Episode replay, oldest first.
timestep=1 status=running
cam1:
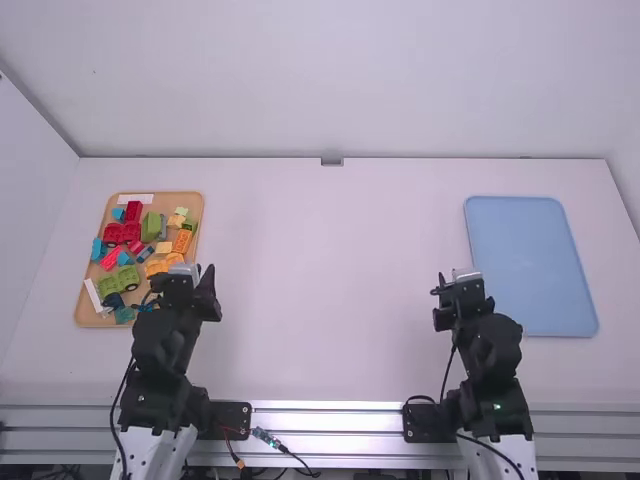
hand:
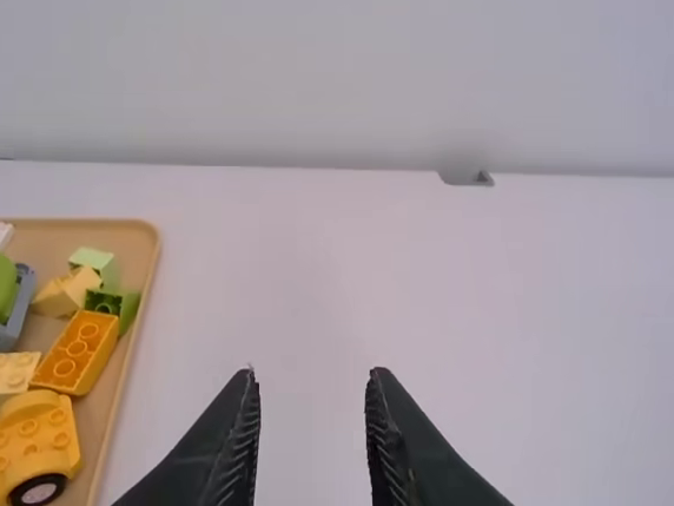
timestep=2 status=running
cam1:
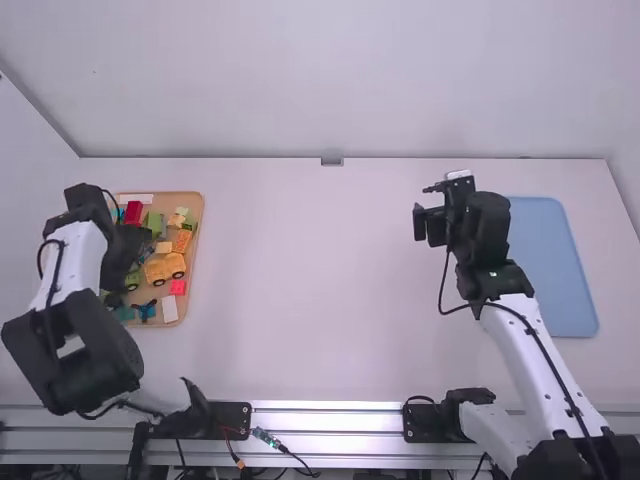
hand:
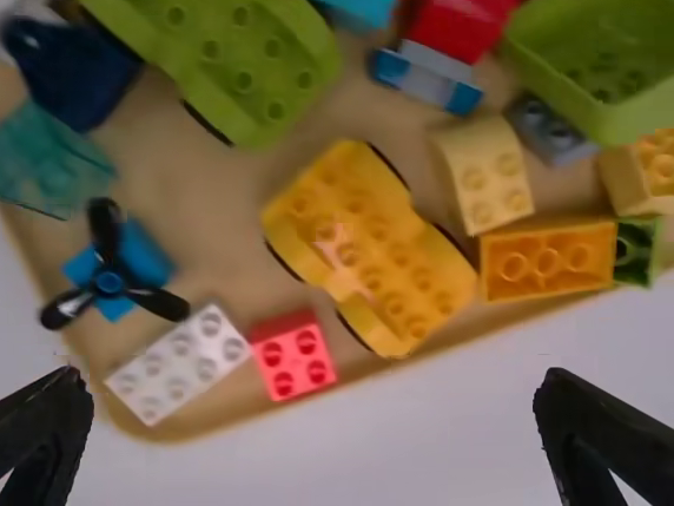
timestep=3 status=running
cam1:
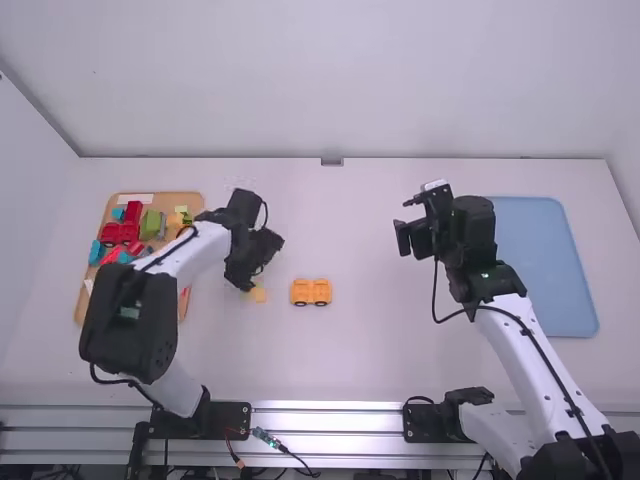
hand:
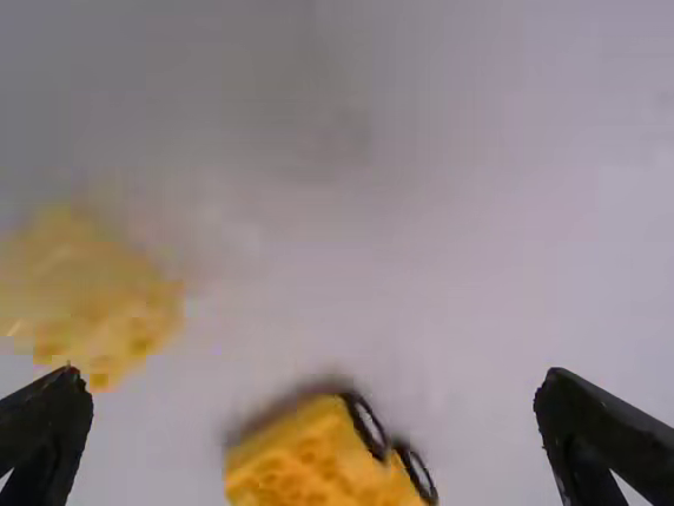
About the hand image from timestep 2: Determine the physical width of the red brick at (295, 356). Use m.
It's about 0.032 meters across.
